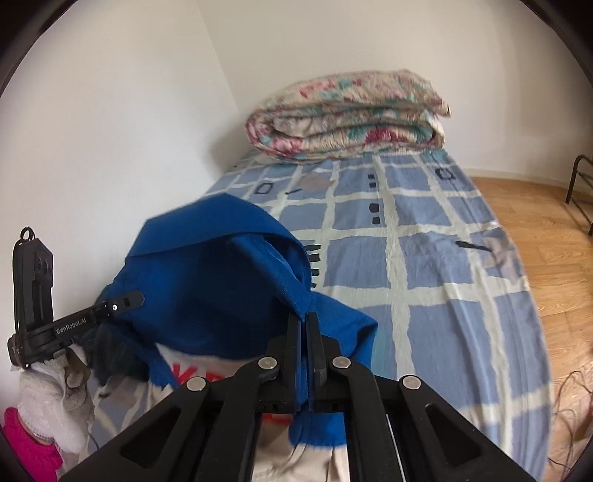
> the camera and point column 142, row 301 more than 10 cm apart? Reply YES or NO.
YES
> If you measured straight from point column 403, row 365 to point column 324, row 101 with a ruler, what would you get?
76.6 cm
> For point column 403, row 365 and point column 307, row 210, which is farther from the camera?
point column 307, row 210
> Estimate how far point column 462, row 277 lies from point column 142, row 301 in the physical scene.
45.5 cm
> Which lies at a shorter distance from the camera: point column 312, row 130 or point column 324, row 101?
point column 324, row 101
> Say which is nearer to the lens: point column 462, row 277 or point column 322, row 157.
point column 462, row 277
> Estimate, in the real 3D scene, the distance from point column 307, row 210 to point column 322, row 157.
34.1 cm
